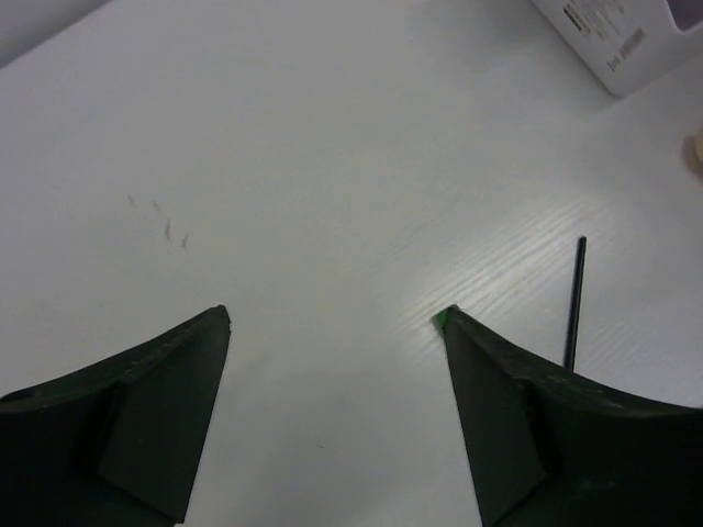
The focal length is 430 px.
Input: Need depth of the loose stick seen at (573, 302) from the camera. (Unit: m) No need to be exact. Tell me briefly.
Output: Roughly 0.30 m.
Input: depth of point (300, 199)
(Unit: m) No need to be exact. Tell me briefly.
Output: About 0.33 m from the camera.
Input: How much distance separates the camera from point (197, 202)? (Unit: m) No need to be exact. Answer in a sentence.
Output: Point (197, 202) sits about 0.33 m away.
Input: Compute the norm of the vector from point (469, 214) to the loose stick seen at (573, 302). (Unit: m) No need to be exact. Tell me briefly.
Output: About 0.09 m apart.
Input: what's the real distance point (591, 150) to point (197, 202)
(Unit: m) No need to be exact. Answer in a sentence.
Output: It comes to 0.30 m.
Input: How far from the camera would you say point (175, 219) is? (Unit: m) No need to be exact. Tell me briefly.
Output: Estimated at 0.33 m.
